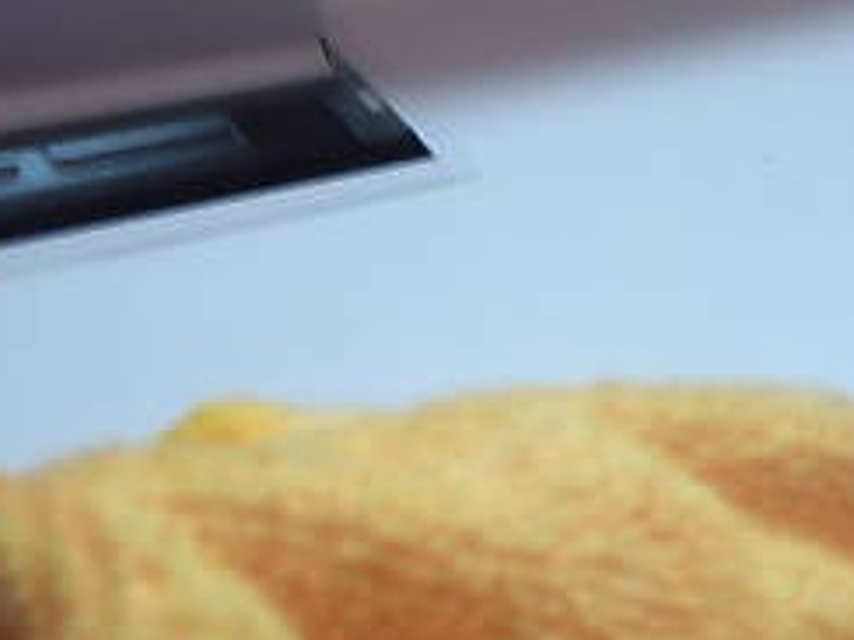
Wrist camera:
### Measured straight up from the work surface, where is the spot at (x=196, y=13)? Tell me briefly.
It's 19 mm up.

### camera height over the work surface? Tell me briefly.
The camera is at 303 mm.

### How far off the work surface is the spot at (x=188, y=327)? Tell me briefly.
Its height is 0 mm.

